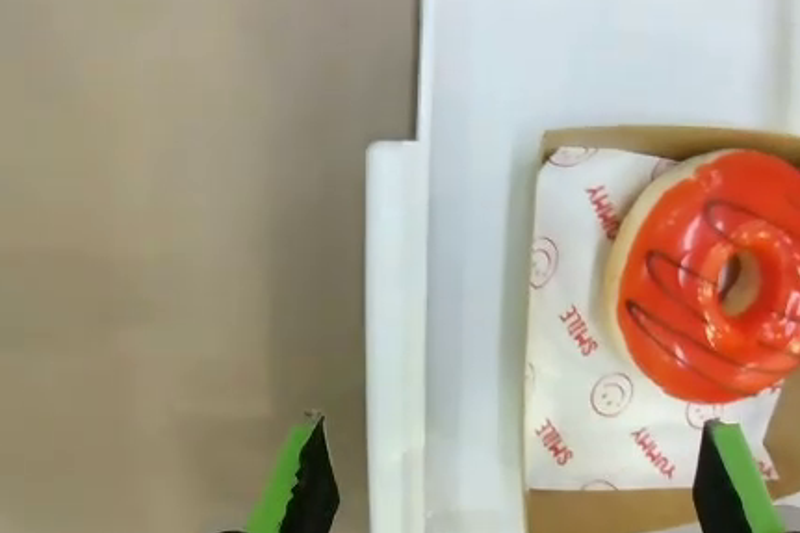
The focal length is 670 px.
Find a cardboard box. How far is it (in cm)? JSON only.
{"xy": [559, 517], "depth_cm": 24.3}
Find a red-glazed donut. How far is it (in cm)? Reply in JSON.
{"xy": [724, 208], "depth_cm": 21.6}
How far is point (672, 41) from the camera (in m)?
0.238
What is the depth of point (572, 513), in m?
0.245
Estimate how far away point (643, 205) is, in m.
0.222
